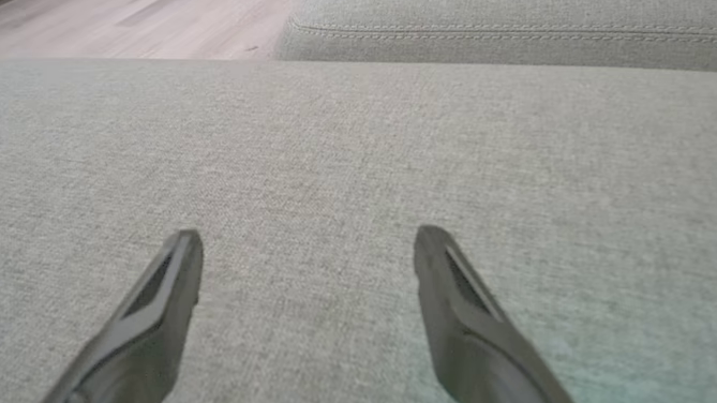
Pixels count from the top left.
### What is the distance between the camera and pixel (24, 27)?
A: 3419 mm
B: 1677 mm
B: 1677 mm

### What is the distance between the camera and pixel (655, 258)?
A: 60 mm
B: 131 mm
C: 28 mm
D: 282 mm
B: 131 mm

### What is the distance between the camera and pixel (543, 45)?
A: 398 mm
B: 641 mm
A: 398 mm

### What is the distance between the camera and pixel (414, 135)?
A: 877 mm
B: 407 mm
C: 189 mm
C: 189 mm

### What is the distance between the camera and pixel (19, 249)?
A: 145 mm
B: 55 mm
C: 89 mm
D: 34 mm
A: 145 mm

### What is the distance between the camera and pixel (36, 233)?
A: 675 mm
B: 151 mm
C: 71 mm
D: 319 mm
B: 151 mm

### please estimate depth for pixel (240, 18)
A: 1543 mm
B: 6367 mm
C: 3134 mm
A: 1543 mm

